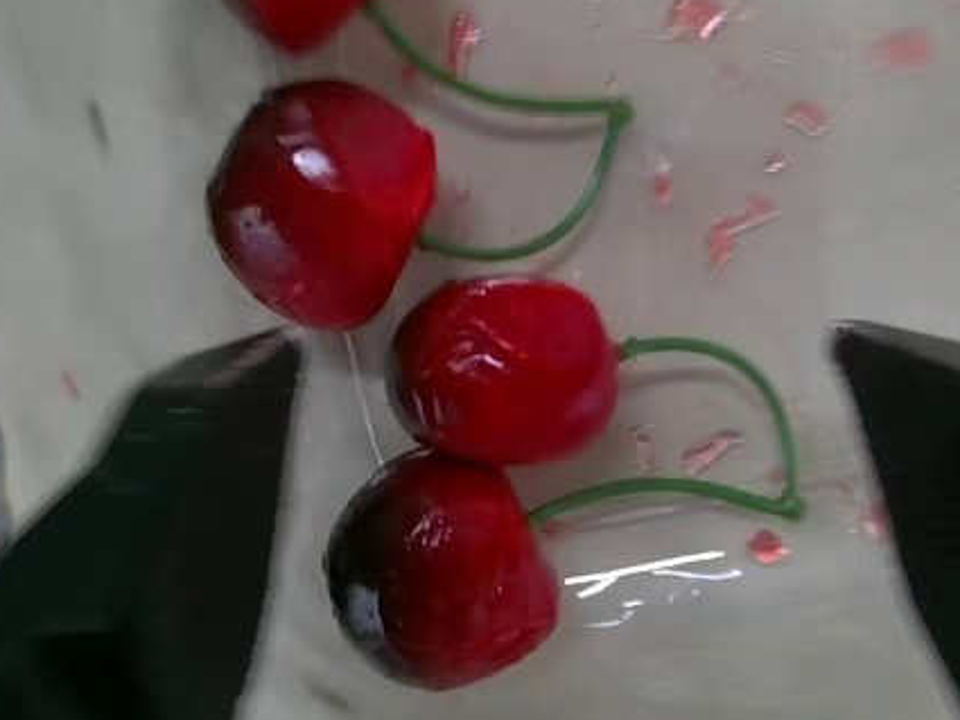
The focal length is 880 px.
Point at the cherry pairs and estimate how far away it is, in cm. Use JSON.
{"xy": [507, 371], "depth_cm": 11.3}
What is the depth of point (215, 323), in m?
0.14
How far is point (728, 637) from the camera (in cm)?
13.2
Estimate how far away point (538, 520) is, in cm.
13.5
